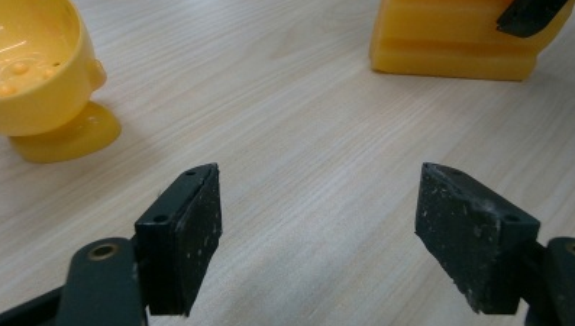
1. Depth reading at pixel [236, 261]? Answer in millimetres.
roughly 134 mm
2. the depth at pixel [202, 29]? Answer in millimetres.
roughly 260 mm
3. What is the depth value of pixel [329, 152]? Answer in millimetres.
roughly 174 mm
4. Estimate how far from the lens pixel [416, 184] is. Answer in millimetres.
roughly 161 mm
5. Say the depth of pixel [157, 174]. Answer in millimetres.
roughly 163 mm
